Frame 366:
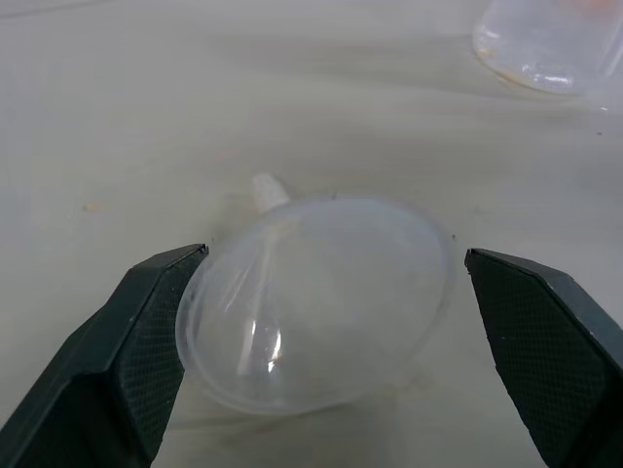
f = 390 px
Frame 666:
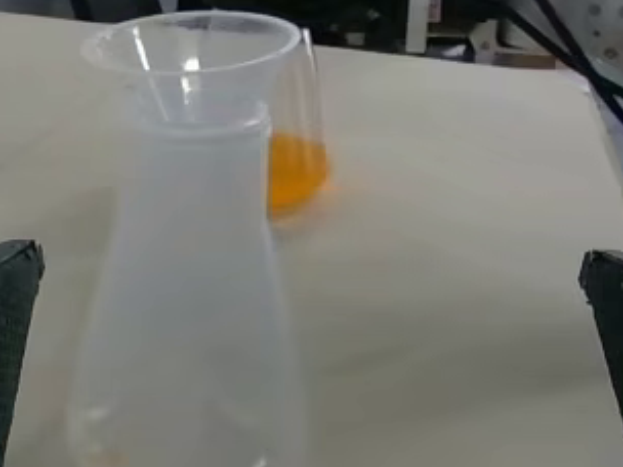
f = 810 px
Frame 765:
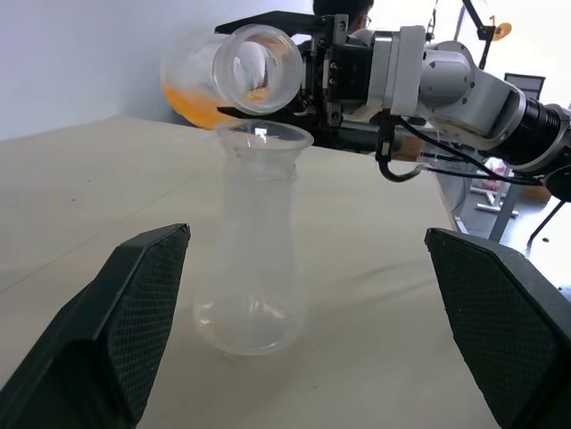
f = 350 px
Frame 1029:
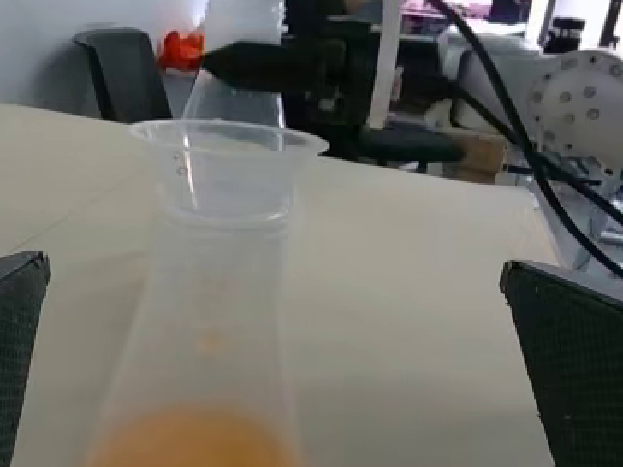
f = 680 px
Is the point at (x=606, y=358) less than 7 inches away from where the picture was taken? yes
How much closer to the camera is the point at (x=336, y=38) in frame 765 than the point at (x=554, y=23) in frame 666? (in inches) 4.9 inches
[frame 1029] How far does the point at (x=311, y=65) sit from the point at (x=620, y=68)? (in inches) 5.8 inches
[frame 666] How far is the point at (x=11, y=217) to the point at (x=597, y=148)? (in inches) 16.1 inches
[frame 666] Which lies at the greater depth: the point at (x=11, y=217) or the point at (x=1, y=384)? the point at (x=11, y=217)
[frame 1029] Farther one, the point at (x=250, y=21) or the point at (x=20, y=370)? the point at (x=250, y=21)
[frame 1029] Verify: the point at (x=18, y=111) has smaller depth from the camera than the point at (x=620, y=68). no
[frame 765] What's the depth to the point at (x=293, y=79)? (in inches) 9.2 inches
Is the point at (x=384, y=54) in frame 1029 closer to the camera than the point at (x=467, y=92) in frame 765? no
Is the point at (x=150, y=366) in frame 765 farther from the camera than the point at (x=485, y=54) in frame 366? no
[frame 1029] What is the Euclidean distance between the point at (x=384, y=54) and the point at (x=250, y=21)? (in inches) 2.7 inches
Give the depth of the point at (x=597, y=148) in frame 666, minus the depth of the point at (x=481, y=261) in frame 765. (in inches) 20.5 inches
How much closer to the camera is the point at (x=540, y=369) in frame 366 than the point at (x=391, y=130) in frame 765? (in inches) 7.2 inches
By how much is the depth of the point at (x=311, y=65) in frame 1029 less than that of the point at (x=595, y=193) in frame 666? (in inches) 7.5 inches
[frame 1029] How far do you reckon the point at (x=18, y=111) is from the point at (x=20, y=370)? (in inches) 32.3 inches
